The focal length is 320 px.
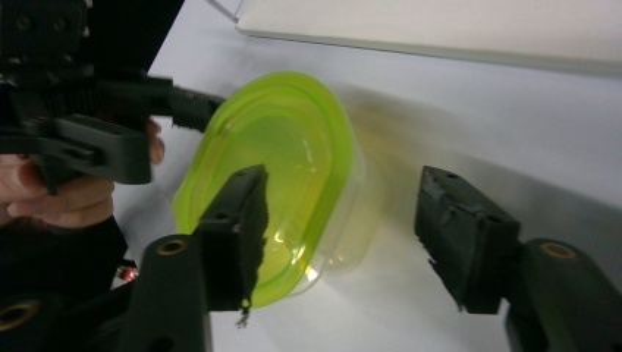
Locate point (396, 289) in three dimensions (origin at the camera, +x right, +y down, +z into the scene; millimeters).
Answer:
(40, 52, 146)

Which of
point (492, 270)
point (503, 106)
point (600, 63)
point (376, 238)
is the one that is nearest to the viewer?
point (492, 270)

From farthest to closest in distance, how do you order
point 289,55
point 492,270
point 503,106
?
1. point 289,55
2. point 503,106
3. point 492,270

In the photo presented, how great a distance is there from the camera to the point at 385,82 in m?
0.18

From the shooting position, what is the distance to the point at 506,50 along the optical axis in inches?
5.23

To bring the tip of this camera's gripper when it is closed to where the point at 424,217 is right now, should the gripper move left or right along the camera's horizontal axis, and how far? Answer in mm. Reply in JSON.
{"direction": "right", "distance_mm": 27}

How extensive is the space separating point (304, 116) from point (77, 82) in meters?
0.15

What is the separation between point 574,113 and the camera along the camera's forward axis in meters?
0.12

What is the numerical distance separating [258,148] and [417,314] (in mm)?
102

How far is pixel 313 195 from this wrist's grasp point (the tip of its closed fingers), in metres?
0.009

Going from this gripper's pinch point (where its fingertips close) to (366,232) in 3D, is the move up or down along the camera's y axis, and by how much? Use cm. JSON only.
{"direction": "down", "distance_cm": 2.3}

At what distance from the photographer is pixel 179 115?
0.660 ft

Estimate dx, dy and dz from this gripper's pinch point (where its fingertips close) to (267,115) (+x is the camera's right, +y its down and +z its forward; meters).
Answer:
(-0.029, -0.035, 0.038)

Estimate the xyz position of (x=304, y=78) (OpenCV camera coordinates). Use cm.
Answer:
(-0.3, -4.1, 13.5)

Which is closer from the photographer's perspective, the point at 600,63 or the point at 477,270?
the point at 477,270

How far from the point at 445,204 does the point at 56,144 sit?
0.16m

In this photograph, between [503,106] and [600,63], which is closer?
[600,63]

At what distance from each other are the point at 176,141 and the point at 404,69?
0.829 ft

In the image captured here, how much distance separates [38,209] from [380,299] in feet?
0.71

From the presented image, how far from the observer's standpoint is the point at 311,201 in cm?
11.5

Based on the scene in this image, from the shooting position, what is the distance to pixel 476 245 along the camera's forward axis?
0.07 m

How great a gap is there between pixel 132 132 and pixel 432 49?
5.76 inches

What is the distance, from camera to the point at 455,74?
15.8 cm

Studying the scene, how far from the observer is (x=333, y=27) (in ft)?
0.69

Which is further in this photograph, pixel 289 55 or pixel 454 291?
pixel 289 55

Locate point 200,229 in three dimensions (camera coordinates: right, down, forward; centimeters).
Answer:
(-2.4, 1.2, 7.0)

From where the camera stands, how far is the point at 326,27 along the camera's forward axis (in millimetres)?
214
